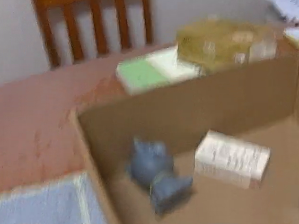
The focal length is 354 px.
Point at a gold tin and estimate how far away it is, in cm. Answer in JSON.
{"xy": [219, 43], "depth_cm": 48.6}
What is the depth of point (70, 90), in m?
0.569
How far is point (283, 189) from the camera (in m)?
0.375
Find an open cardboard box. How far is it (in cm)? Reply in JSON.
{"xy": [190, 99], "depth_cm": 37.7}
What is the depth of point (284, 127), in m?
0.451
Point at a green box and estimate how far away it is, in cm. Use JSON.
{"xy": [152, 70], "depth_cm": 55.4}
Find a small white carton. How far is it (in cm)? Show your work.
Location: (233, 158)
Opposite edges: (196, 150), (265, 169)
Size in the image = sqrt((265 - 196)**2 + (169 - 150)**2) = 72 px
True size ~ 8.0 cm
Depth = focal length * true size / size in the image = 354 * 8.0 / 72 = 39.3 cm
